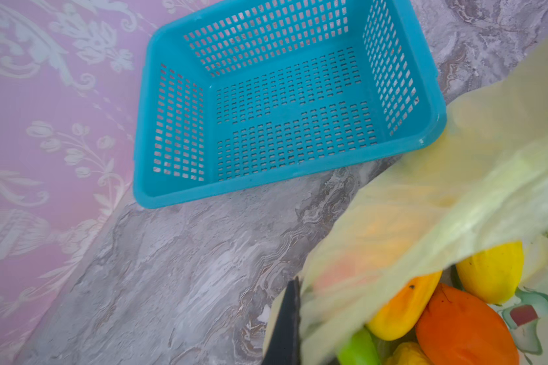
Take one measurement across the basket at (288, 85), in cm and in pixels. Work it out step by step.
Actual size ≈ 35.8 cm
Edge pixels: (139, 109), (427, 44)
Apparent size = sqrt((427 - 139)^2 + (109 - 44)^2) = 295 px
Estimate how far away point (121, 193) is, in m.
0.415
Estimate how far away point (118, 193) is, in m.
0.415
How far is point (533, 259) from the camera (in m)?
0.200
